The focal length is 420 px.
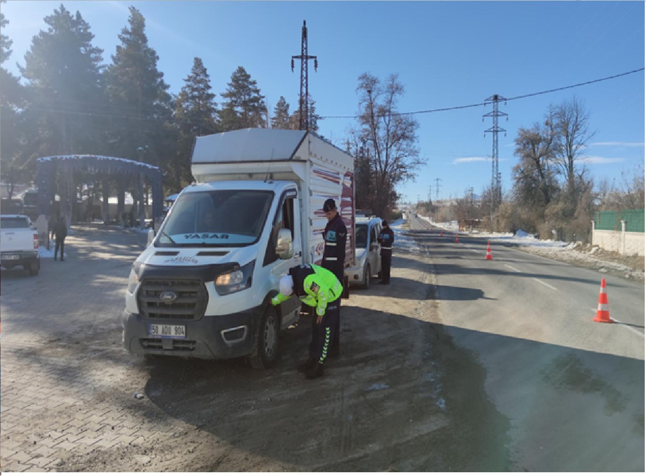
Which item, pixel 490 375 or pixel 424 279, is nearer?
pixel 490 375

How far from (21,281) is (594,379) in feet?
46.9

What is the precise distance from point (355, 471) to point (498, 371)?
302cm

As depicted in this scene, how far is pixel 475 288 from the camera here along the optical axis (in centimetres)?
1227

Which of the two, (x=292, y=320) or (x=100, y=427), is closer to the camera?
(x=100, y=427)

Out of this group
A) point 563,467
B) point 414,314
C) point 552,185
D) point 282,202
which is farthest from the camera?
point 552,185

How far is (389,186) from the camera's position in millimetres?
32312

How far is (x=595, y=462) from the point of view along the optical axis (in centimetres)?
347

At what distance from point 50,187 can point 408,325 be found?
22.4 metres

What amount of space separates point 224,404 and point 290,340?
2512mm

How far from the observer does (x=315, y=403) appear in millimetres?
4539

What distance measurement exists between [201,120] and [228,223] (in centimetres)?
3896

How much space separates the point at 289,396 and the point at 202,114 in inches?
1672

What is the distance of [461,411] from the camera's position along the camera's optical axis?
435cm

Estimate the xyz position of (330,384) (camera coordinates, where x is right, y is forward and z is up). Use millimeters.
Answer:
(93, 5062, -1770)

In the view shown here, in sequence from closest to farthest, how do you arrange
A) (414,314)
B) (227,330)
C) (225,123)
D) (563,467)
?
(563,467) < (227,330) < (414,314) < (225,123)

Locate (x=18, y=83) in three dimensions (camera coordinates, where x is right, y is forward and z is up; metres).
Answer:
(-21.35, 29.39, 10.86)

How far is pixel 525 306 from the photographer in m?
9.67

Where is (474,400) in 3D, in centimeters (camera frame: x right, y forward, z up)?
(167, 462, -179)

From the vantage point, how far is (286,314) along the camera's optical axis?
6105mm

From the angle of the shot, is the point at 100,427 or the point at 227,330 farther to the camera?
the point at 227,330

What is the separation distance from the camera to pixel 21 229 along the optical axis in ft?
43.2

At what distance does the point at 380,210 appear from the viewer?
3200 cm
